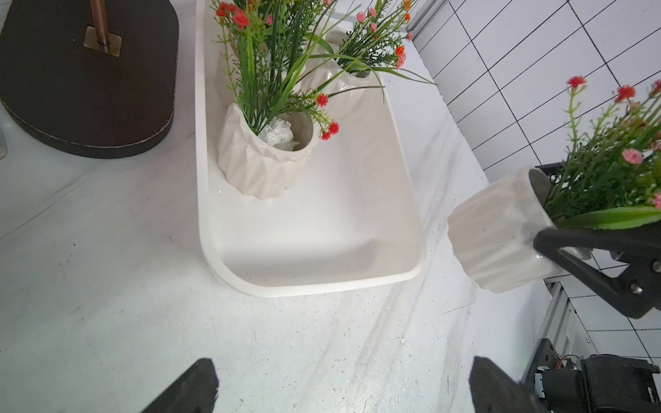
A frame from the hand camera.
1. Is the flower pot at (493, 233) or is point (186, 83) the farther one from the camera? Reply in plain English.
My answer is point (186, 83).
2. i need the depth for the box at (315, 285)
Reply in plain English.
That's 22.5 cm.
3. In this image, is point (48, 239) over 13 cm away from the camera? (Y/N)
Y.
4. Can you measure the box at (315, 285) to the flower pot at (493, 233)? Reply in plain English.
The distance is about 15.7 cm.
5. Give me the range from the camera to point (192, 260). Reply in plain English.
Roughly 25.0 cm.
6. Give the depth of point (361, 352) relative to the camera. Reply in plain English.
It's 30.6 cm away.
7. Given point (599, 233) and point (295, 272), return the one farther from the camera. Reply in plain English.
Point (295, 272) is further away.
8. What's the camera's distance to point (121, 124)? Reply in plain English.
It's roughly 24.9 cm from the lens.
